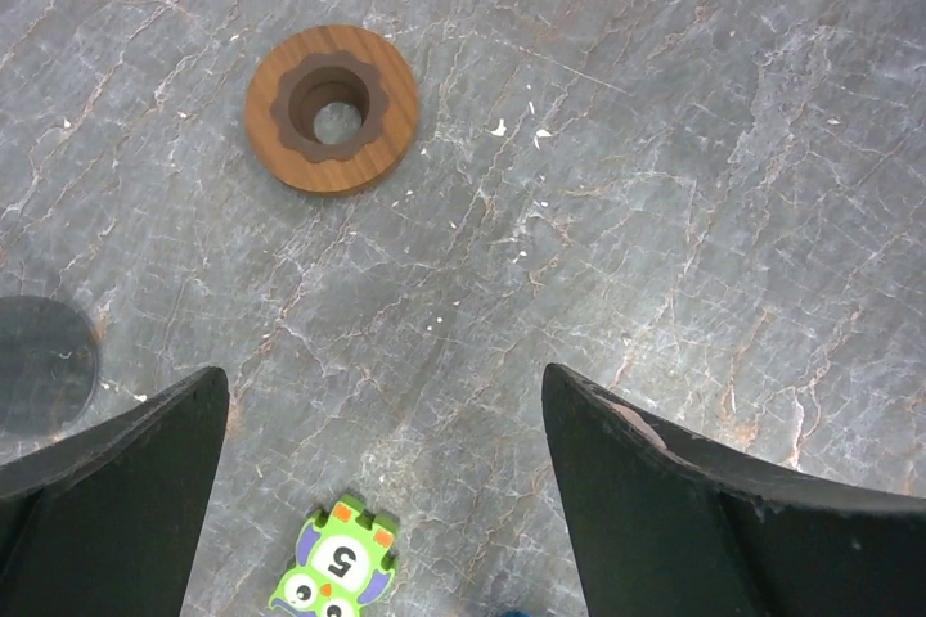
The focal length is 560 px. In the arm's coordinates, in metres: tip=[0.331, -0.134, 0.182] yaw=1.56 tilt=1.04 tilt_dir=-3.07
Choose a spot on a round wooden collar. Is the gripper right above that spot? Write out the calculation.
Round wooden collar: at (333, 64)
Going straight down, the gripper lands at: (426, 386)
Offset right in the image ≈ -0.047 m
Offset up in the image ≈ 0.181 m
Image right, in the arm's axes = (cos(yaw), sin(yaw)) = (cos(1.56), sin(1.56)) = (0.011, 1.000)
Image up, in the arm's axes = (-sin(yaw), cos(yaw)) = (-1.000, 0.011)
Move = offset right × image right + offset up × image up = -0.047 × (0.011, 1.000) + 0.181 × (-1.000, 0.011) = (-0.182, -0.045) m
New position = tip + move = (0.331, -0.134) + (-0.182, -0.045) = (0.149, -0.179) m
Length of the move = √((-0.182)² + (-0.045)²) = 0.187 m
Lined up (within 0.02 m)? 0.187 ≥ 0.02, so no
